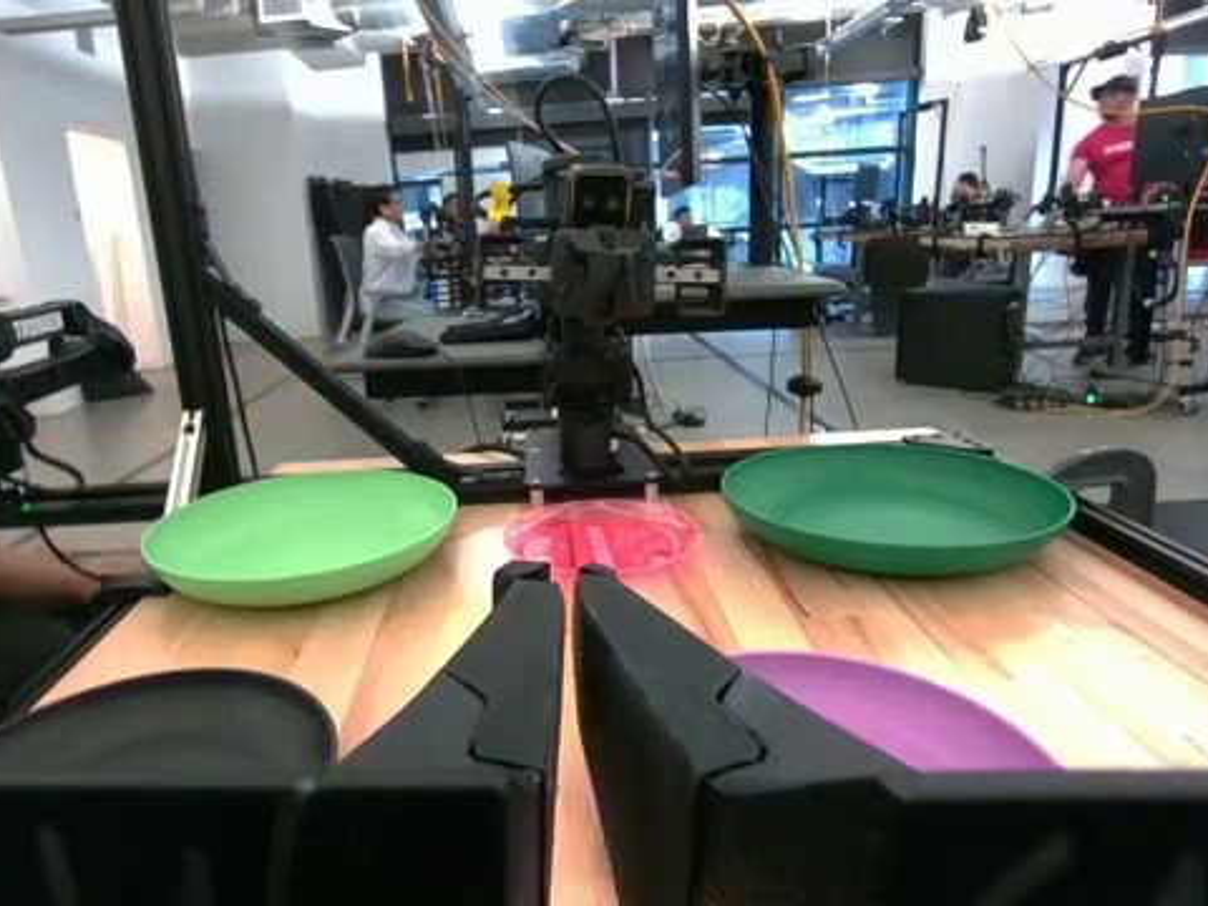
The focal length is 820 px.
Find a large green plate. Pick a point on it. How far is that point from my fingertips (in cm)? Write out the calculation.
Where the fingertips would meet: at (578, 599), depth ≈ 10.9 cm
Large green plate: at (882, 507), depth ≈ 67.8 cm
Forward = object depth - fingertip depth = 67.8 - 10.9 = 56.9 cm
Right of the fingertips ≈ 30.9 cm
Down from the fingertips ≈ 2.0 cm
Straight-line distance = √(forward² + right² + down²) = √(56.9² + 30.9² + 2.0²) = 64.8 cm
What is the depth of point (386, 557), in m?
0.582
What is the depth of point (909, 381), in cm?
481.4
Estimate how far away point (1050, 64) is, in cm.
468.2
